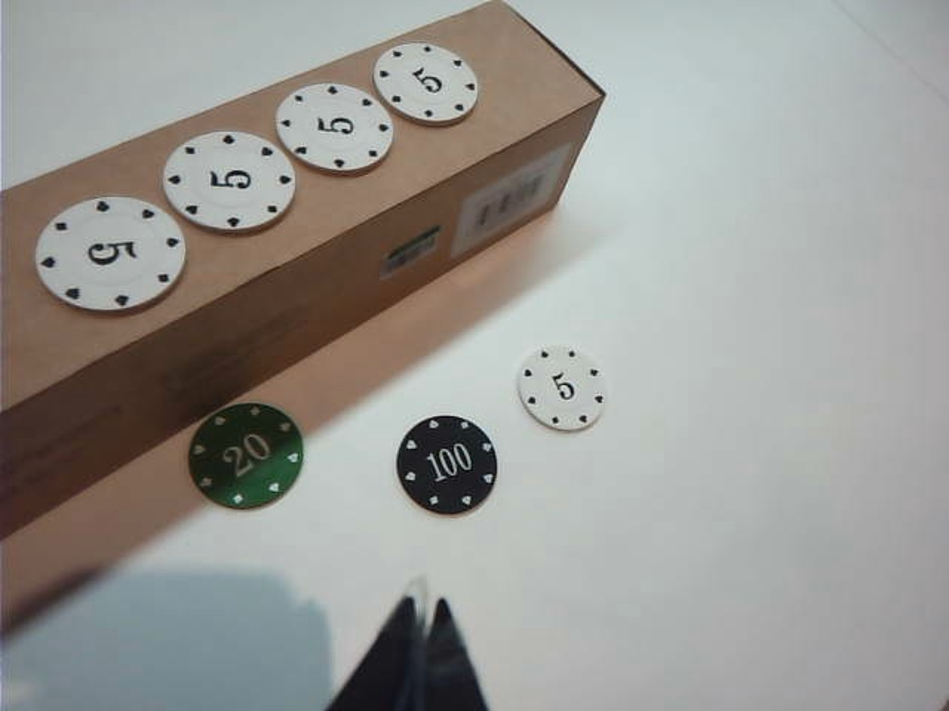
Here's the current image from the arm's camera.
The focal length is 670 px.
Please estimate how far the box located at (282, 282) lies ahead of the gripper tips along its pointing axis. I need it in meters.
0.130 m
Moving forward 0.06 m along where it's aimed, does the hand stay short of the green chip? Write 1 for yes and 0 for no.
1
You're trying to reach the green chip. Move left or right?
Left
